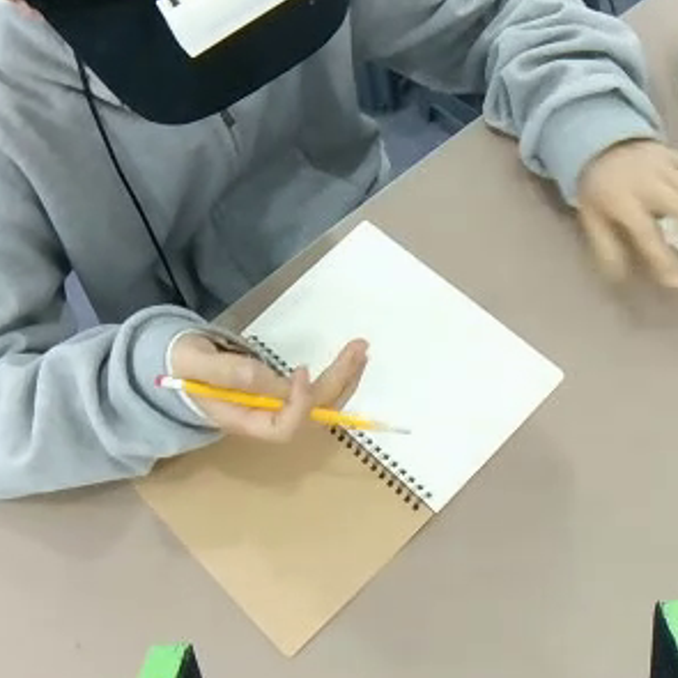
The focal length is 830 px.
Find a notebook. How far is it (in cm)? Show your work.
Position in the image: (297, 522)
Edge pixels: (201, 562), (466, 297)
Span in pixels = sqrt((466 - 201)^2 + (562 - 297)^2) = 375 px
True span ≈ 27.9 cm
Distance from the camera = focal length * true span / span in pixels = 830 * 27.9 / 375 = 61.8 cm
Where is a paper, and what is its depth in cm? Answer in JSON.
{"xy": [451, 378], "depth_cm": 60.6}
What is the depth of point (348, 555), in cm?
56.7
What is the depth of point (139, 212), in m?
0.670
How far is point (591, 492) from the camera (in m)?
0.559
